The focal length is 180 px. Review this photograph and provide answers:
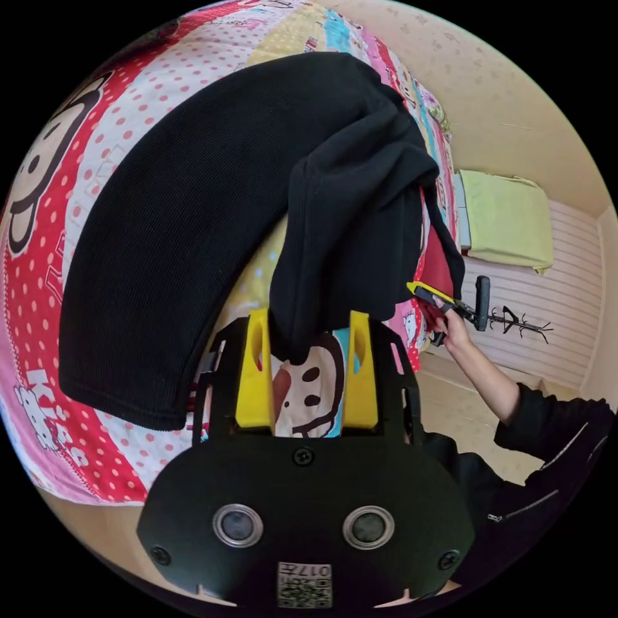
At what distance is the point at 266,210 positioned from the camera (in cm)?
14.0

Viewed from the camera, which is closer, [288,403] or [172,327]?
[172,327]

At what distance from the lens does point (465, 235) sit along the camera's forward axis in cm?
140.8

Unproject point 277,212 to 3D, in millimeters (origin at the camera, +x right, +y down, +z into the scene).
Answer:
(-32, -94, 148)

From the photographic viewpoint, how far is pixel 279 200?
0.474ft

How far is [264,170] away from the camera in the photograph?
0.419 feet

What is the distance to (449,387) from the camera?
1.432m

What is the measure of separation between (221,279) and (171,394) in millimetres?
102

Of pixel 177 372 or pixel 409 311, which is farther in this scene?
pixel 409 311

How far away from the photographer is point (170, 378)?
0.110 m

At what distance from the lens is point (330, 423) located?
0.833 ft

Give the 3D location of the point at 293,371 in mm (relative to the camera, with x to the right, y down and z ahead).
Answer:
(-22, 65, 201)

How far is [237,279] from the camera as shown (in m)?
0.148

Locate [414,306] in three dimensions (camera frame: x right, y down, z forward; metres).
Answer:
(0.278, -0.025, 0.442)

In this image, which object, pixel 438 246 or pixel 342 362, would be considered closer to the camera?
pixel 342 362

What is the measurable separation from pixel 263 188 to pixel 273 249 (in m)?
0.058

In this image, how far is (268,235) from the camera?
0.157 metres

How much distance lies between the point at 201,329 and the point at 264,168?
14.9cm

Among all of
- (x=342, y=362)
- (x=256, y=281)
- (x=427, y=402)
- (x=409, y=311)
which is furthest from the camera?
(x=427, y=402)

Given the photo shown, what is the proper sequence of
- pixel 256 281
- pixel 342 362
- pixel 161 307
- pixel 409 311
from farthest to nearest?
1. pixel 409 311
2. pixel 342 362
3. pixel 256 281
4. pixel 161 307

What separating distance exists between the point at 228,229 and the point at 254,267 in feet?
0.140

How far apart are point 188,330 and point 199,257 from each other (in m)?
0.056

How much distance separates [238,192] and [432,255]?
1.837 feet
